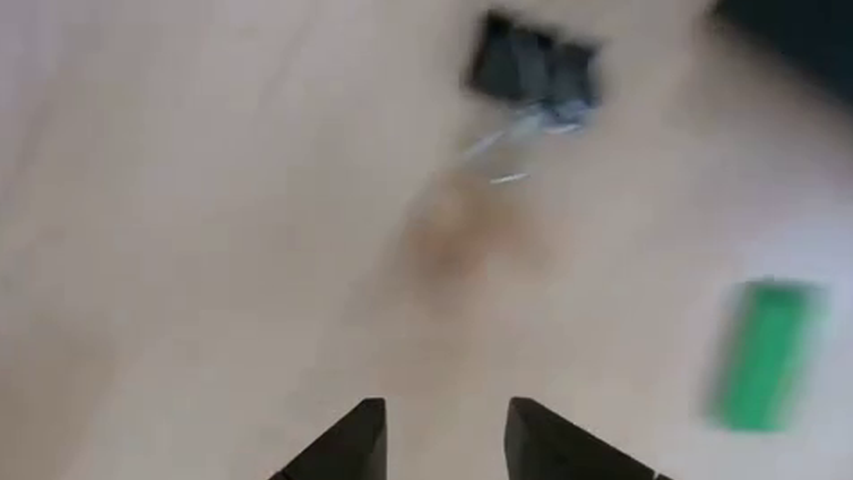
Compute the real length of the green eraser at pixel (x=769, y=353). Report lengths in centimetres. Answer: 5.4
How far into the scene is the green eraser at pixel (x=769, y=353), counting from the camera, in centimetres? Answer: 19.3
